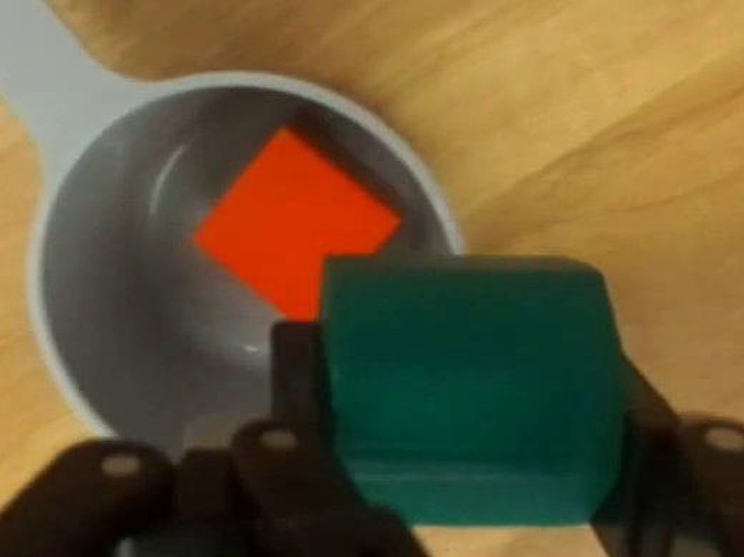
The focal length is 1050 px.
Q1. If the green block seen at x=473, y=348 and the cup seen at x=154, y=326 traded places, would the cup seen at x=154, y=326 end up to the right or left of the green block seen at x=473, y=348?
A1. right

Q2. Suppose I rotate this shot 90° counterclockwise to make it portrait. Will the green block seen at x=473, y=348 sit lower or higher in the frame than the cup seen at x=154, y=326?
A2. higher

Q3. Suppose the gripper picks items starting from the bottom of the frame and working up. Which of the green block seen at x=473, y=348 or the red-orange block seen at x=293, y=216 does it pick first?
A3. the green block

